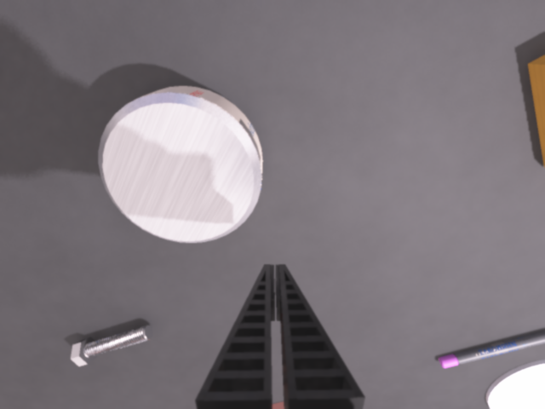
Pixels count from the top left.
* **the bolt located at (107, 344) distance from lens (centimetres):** 24.5
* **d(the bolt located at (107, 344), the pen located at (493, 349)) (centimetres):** 33.8
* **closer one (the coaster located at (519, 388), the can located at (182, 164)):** can
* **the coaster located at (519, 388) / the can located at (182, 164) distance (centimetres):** 39.3
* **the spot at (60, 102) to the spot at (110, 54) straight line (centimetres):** 4.2
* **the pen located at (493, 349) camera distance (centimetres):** 26.6
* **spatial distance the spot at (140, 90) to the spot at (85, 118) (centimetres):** 3.8
